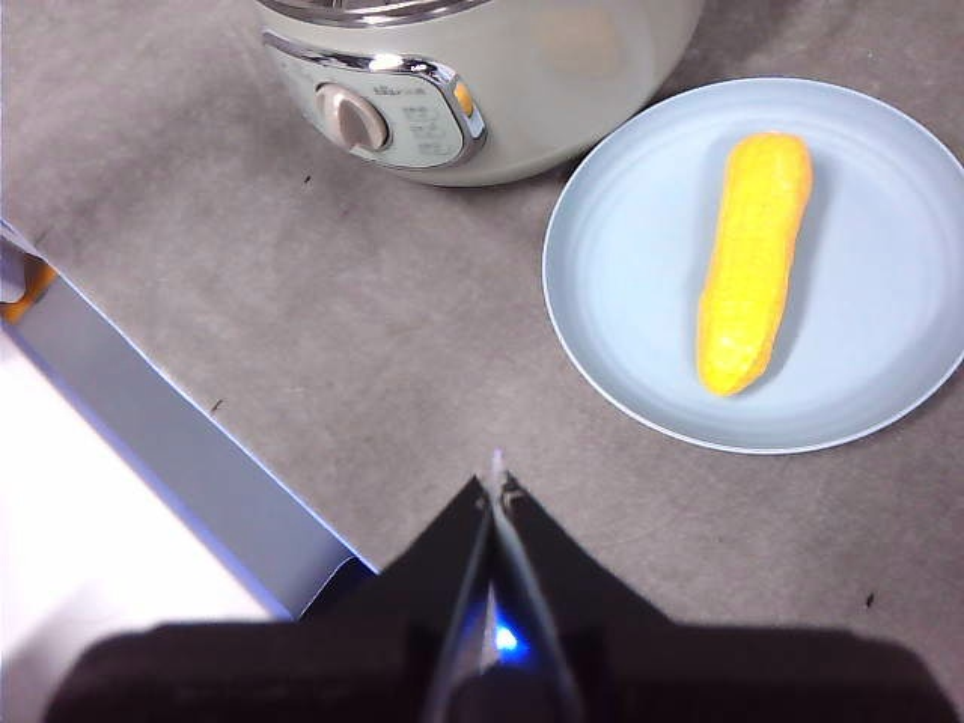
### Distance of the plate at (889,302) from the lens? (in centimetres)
Around 31.9 centimetres.

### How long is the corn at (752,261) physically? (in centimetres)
close to 12.9 centimetres

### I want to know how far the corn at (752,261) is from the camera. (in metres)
Roughly 0.312 metres from the viewpoint.

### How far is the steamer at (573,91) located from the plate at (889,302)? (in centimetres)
Close to 18.0 centimetres.

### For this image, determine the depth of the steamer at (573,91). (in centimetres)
I'd say 33.1 centimetres.

